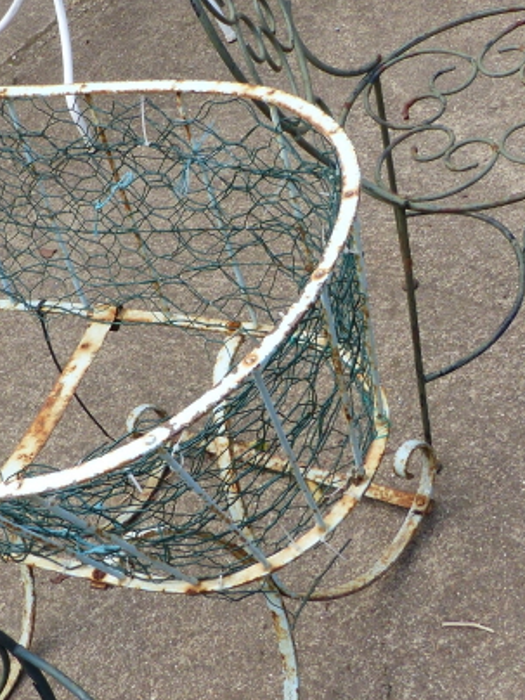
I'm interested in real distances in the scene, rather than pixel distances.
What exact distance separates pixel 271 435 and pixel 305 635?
439 millimetres

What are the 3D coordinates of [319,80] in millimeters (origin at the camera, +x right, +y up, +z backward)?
(145, 696, -3379)

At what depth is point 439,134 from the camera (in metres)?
3.26

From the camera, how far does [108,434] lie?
2769 millimetres

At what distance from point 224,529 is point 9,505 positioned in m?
0.30

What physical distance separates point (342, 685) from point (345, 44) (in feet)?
5.95

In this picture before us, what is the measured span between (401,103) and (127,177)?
3.41ft

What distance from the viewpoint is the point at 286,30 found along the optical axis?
2.40m

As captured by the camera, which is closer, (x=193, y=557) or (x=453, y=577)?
(x=193, y=557)

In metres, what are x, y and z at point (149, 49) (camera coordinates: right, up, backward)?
(-0.32, 0.86, -3.72)

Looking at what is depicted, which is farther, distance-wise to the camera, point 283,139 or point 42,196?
point 42,196

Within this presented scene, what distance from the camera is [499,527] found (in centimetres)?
236

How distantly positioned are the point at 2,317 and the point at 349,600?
4.14ft

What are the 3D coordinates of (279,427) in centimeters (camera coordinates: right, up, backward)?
(2, -10, -165)

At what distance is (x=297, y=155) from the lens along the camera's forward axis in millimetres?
1988

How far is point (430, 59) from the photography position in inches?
129

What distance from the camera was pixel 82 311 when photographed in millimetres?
2373

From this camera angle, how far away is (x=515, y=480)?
7.93ft

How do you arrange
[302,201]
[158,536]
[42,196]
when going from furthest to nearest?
[42,196] → [302,201] → [158,536]

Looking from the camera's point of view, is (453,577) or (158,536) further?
(453,577)

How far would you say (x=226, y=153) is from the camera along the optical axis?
3003 millimetres

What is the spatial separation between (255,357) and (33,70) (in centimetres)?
251

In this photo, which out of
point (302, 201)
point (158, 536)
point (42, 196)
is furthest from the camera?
point (42, 196)
